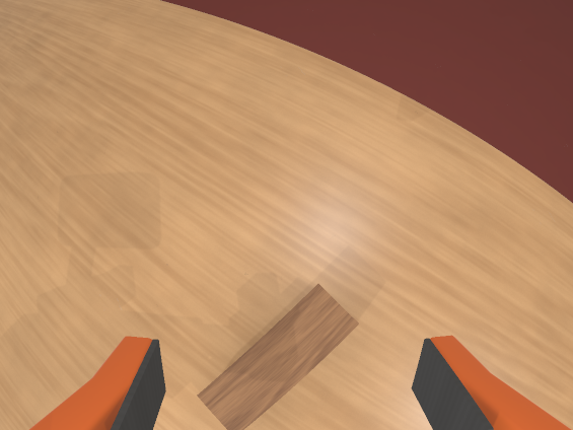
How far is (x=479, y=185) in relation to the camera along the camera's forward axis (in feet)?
0.822

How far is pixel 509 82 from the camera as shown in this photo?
136.4 cm

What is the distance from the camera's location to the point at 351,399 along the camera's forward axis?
21.0 cm

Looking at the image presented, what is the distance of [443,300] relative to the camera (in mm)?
226

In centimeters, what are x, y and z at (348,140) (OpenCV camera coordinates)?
(4.7, -5.6, 27.1)

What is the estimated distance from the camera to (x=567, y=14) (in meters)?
1.518

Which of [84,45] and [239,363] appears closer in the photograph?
[239,363]

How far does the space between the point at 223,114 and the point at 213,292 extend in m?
0.143

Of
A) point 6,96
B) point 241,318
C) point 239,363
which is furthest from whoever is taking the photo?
point 6,96

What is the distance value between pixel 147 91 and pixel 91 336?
0.217 m

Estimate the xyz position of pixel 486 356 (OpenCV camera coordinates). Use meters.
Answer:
(0.137, 0.094, 0.210)

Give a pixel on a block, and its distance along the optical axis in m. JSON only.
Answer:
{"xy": [278, 360], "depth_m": 0.197}

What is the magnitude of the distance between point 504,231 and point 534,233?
0.028 m

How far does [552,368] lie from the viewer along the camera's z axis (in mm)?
200

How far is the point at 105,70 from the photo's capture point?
32.3cm

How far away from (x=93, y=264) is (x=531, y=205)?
1.126 ft

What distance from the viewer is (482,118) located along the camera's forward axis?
1311 millimetres
